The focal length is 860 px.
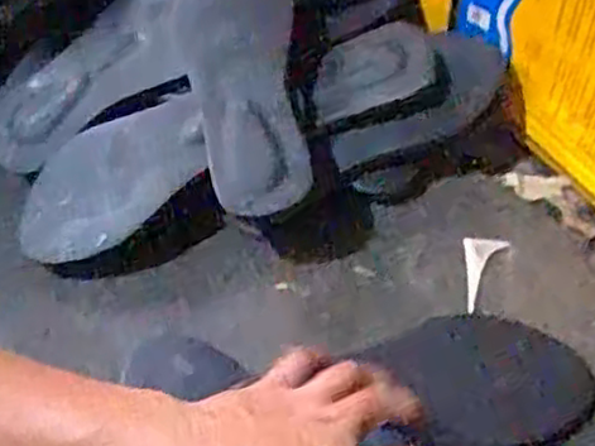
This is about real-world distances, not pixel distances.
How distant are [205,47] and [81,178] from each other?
141mm

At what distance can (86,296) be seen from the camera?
25.60 inches

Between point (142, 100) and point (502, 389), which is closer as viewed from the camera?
point (502, 389)

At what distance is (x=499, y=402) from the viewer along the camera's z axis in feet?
1.787

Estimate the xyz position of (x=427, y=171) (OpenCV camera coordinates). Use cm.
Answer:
(10.2, -4.1, 69.5)

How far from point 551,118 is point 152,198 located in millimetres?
311

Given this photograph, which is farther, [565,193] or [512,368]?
[565,193]

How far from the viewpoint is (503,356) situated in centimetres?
56.7

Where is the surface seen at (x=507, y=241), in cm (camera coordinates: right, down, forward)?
(15.5, 1.3, 65.9)

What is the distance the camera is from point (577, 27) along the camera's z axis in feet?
2.000

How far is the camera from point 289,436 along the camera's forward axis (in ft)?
1.515

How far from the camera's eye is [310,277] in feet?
2.162

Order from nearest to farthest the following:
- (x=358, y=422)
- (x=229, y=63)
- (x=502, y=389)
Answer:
(x=358, y=422), (x=502, y=389), (x=229, y=63)

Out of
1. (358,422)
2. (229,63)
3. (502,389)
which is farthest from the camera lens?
(229,63)

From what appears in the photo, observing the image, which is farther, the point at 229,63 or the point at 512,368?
the point at 229,63

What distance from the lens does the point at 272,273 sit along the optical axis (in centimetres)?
65.4

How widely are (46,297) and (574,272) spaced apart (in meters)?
0.391

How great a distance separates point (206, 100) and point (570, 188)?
0.289 m

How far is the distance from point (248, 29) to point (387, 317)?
24.3 centimetres

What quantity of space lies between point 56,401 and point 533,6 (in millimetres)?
435

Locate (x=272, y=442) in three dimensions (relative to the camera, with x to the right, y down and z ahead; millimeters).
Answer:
(-14, 113, 454)

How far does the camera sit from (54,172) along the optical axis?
67.1 centimetres

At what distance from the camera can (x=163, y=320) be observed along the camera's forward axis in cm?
64.5
